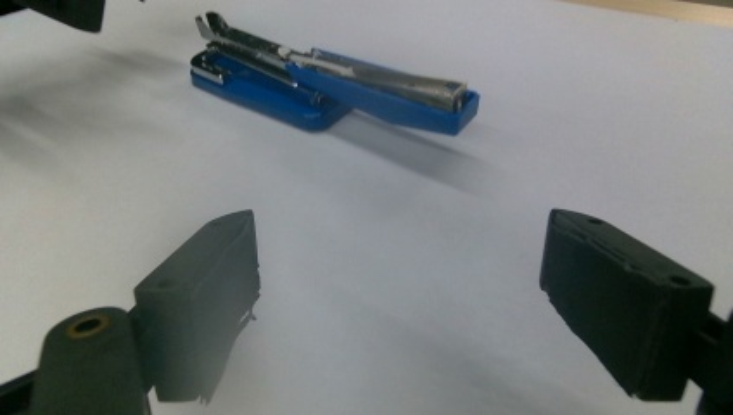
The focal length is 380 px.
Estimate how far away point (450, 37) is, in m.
0.297
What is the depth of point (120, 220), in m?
0.191
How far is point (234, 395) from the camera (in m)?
0.130
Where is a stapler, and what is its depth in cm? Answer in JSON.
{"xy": [301, 87], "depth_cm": 22.6}
